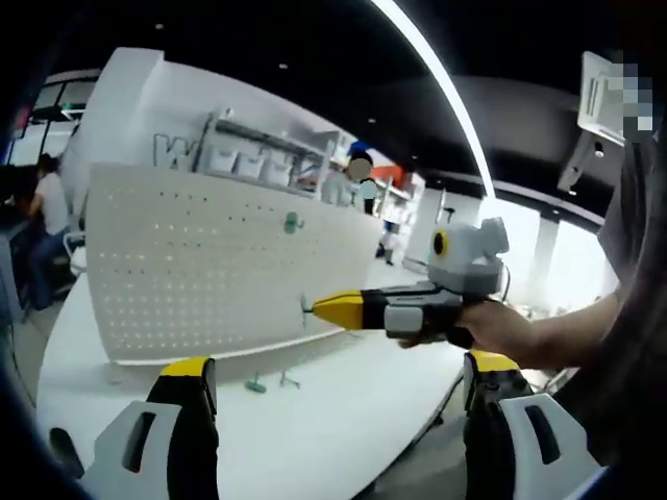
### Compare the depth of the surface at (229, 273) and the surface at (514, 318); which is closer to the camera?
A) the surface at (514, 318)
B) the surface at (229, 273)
A)

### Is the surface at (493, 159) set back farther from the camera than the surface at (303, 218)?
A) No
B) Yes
B)

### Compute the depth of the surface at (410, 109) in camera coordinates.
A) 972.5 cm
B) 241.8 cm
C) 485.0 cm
B)

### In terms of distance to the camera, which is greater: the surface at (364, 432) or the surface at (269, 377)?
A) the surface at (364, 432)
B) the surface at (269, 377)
B)

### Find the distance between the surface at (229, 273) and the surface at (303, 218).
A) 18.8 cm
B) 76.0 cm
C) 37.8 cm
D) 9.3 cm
A)

